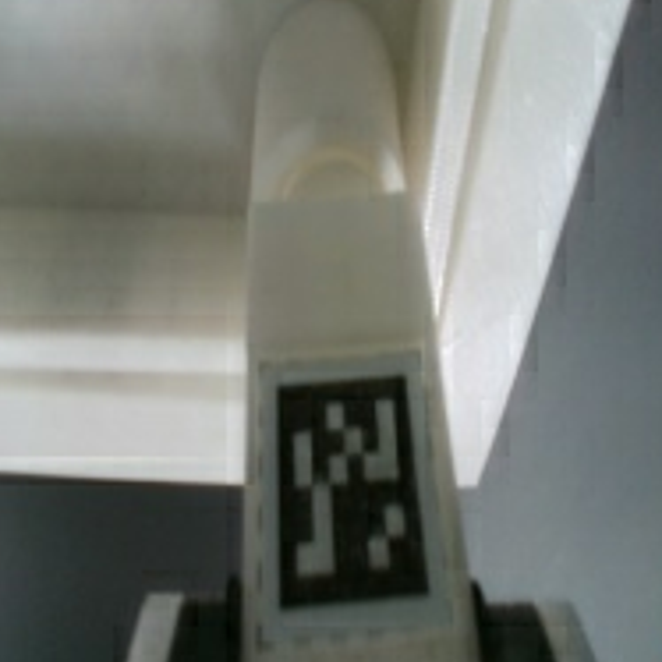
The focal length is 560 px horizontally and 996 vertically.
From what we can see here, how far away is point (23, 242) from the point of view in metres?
0.139

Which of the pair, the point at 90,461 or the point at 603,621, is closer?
the point at 90,461

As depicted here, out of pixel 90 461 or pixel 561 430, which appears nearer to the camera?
pixel 90 461

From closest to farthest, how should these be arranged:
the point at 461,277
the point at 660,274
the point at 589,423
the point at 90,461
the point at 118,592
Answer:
the point at 461,277
the point at 90,461
the point at 660,274
the point at 589,423
the point at 118,592

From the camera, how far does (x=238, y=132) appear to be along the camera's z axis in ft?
0.448

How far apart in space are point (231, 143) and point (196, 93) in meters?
0.011

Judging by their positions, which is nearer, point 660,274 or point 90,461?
point 90,461

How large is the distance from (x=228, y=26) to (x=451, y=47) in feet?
0.169

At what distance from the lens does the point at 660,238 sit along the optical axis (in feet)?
0.524

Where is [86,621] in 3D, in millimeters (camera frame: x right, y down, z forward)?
(-105, 70, 239)

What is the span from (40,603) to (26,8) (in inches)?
6.35

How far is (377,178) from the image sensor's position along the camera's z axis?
0.309 feet

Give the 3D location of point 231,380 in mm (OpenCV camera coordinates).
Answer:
(-24, 7, 136)

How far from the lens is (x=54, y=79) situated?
0.129 metres

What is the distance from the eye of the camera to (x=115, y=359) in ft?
0.429

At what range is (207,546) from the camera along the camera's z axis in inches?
8.57

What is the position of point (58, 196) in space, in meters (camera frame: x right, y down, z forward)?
(-0.070, -0.019, 0.142)

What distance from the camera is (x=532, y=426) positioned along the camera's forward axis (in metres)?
0.193

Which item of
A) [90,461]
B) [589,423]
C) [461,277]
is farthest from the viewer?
[589,423]

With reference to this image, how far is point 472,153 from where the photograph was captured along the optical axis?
10.9 centimetres

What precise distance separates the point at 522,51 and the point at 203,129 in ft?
0.243

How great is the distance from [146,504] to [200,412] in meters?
0.078
